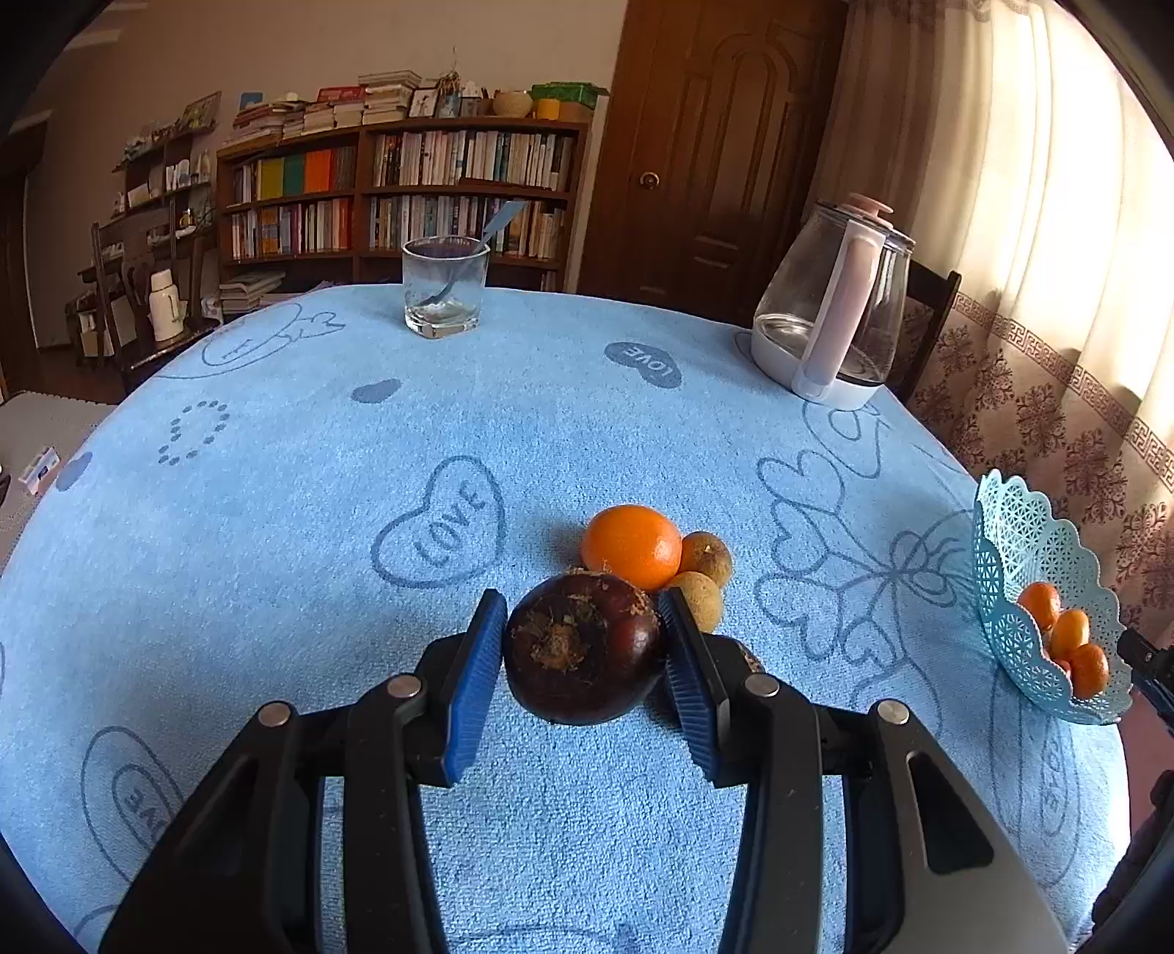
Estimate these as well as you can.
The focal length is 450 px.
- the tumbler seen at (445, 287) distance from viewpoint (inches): 13
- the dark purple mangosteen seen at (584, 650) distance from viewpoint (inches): 4
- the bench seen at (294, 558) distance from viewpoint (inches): 7
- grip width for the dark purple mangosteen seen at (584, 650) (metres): 0.04
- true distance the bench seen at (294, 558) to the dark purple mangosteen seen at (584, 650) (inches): 6
